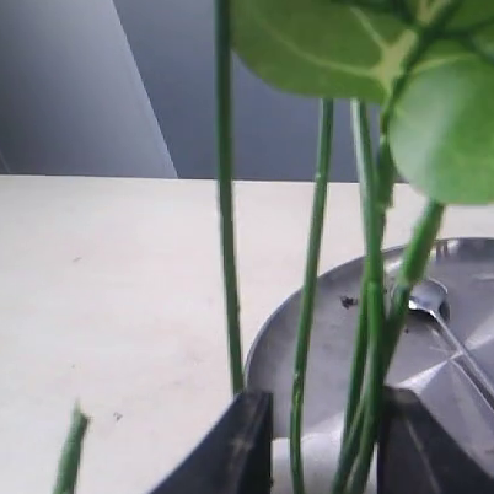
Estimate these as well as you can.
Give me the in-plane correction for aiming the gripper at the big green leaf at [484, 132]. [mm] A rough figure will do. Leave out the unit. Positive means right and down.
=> +24, -59
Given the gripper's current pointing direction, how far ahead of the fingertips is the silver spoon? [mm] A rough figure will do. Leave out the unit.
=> 304
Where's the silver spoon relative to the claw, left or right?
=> right
